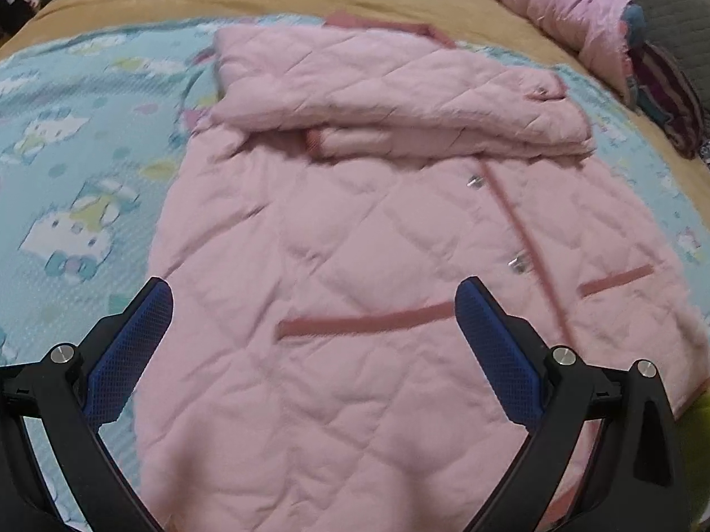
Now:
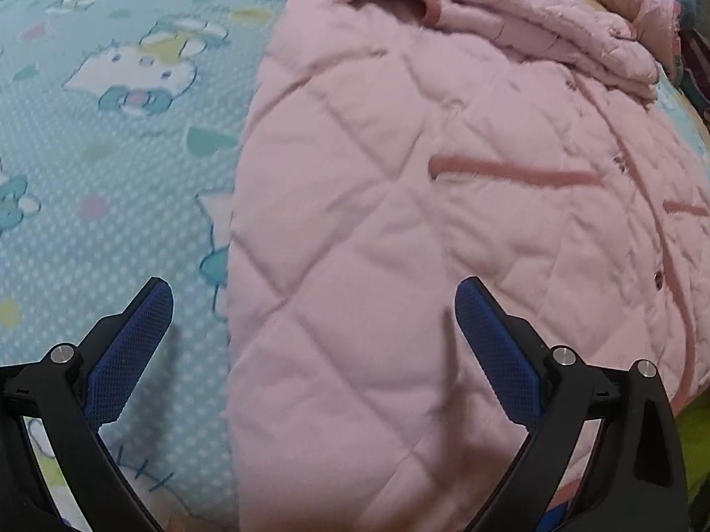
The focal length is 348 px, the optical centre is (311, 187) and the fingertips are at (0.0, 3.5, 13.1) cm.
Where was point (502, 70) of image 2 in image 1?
[385, 196]
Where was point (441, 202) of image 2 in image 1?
[280, 362]
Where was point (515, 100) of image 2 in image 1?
[387, 234]
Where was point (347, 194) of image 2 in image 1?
[199, 367]
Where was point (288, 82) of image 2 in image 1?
[166, 266]
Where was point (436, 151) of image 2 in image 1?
[285, 315]
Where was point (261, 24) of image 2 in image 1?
[166, 179]
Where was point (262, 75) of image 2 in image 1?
[150, 257]
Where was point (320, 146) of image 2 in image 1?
[182, 328]
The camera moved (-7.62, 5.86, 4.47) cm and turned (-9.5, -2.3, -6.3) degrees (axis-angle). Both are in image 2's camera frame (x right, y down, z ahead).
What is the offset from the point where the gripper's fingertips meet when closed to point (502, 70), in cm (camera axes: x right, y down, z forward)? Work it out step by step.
Same point in image 1: (385, 196)
Lens distortion: too large to triangulate
Estimated depth ≈ 22.6 cm
Right of the camera ≈ 14.5 cm
Down from the camera ≈ -8.9 cm
From the fingertips = (right, down, depth) − fingertips = (14.5, -8.9, 22.6) − (0.0, 3.5, 13.1) = (14.5, -12.4, 9.5) cm
Between the fingers? no
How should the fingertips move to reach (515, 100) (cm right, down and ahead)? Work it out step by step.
Same point in image 1: (387, 234)
Lens distortion: too large to triangulate
Estimated depth ≈ 20.2 cm
Right of the camera ≈ 13.8 cm
Down from the camera ≈ -5.9 cm
From the fingertips = (right, down, depth) − fingertips = (13.8, -5.9, 20.2) − (0.0, 3.5, 13.1) = (13.8, -9.4, 7.1) cm
Between the fingers? no
